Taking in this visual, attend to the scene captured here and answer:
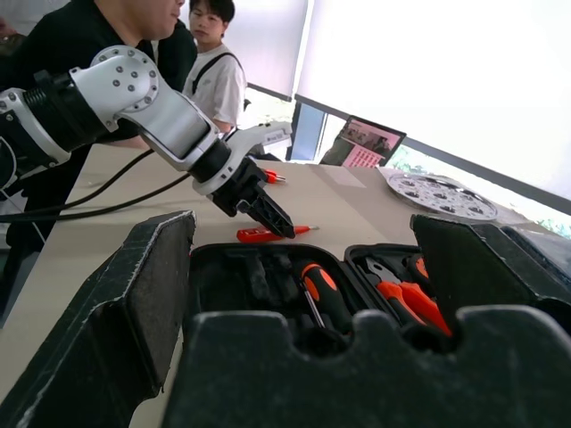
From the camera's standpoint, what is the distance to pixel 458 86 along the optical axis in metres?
0.911

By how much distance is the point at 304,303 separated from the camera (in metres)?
0.287

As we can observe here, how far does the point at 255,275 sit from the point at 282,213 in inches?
3.89

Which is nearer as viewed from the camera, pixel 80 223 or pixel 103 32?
pixel 80 223

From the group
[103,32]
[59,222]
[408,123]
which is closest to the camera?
[59,222]

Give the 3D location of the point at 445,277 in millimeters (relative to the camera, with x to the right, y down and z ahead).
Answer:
(41, 16, 86)

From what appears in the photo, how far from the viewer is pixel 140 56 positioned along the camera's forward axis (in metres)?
0.288

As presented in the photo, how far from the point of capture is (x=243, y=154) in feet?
1.111

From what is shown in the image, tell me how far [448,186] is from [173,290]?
742mm

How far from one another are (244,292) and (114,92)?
19.5 cm

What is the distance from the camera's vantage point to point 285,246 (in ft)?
1.114

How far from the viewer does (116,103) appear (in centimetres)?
28.5

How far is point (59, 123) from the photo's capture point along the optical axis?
277mm

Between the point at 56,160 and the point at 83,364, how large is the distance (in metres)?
0.292

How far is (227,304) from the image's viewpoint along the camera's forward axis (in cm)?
27.9

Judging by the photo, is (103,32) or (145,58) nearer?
(145,58)

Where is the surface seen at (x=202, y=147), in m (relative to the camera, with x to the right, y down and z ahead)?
(-0.072, -0.059, 0.322)

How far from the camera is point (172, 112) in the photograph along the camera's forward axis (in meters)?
0.306

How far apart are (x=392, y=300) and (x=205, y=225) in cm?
21.8

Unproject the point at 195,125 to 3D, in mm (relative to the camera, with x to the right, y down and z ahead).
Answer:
(-77, -78, 318)

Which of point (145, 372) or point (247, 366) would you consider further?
point (145, 372)

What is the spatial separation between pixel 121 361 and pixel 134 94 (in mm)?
273

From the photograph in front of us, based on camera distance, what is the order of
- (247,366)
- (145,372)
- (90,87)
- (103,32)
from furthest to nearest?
(103,32) → (90,87) → (145,372) → (247,366)
